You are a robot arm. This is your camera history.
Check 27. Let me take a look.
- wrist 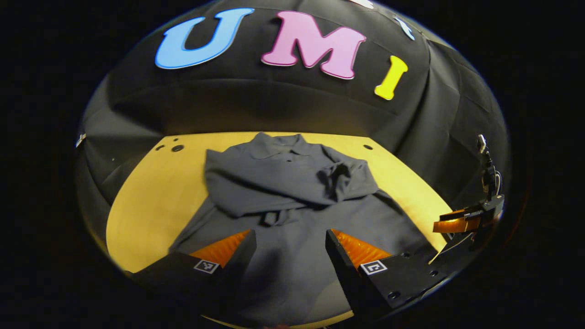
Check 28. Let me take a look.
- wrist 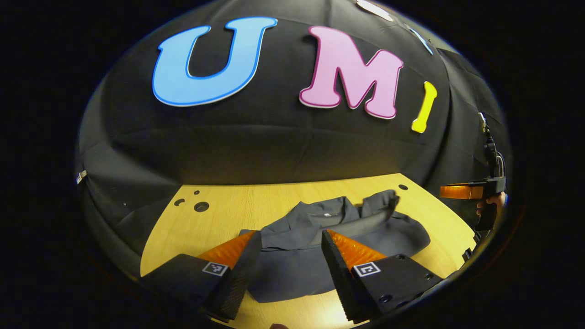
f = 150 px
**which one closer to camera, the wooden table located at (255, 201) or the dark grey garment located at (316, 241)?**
dark grey garment

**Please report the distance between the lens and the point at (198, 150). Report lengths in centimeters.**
36.9

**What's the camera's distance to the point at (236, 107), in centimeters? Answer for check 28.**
31.4

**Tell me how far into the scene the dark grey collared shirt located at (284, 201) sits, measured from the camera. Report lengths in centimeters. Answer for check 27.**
27.1

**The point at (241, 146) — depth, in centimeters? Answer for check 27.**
46.5

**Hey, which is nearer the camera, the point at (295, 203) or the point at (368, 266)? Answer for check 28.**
point at (368, 266)

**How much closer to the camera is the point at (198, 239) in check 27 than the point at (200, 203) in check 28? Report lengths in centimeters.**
21.8

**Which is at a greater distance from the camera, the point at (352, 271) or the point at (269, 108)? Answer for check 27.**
point at (269, 108)

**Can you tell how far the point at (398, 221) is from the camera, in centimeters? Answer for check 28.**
34.4

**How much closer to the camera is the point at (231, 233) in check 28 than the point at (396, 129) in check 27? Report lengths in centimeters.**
37.8

